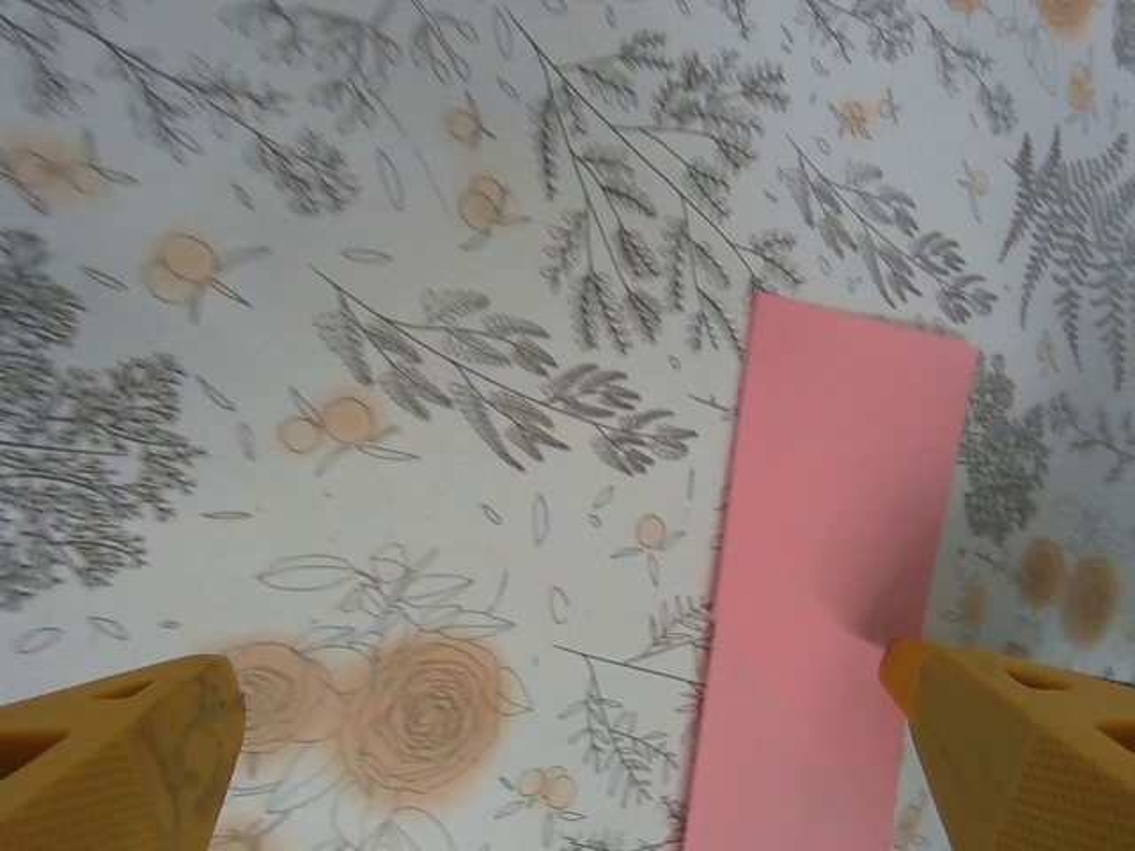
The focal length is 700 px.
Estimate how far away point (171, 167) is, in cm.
14.4
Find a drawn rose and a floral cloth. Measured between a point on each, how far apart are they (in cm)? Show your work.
Drawn rose: pixel (422, 718), depth ≈ 17.7 cm
Floral cloth: pixel (380, 284), depth ≈ 16.4 cm
Difference across the image ≈ 10.8 cm
Depth difference = 17.7 - 16.4 = 1.3 cm
Distance = sqrt(difference across the image^2 + depth difference^2) = sqrt(10.8^2 + 1.3^2) = 10.9 cm
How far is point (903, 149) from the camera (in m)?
0.232
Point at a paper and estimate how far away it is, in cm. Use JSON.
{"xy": [853, 403], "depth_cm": 23.1}
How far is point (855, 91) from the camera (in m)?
0.222
